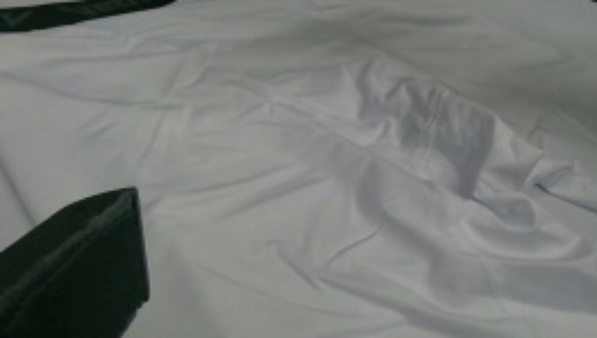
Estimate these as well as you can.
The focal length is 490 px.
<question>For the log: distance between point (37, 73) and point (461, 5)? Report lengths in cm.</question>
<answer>Approx. 36.6 cm.</answer>
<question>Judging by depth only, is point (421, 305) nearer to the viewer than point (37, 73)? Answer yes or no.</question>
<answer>Yes.</answer>
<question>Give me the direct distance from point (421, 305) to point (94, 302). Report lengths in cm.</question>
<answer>Approx. 14.5 cm.</answer>
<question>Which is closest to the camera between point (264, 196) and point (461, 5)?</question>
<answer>Point (264, 196).</answer>
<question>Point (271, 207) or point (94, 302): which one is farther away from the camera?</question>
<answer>Point (271, 207).</answer>
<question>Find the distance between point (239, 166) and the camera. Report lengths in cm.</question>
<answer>Approx. 24.0 cm.</answer>
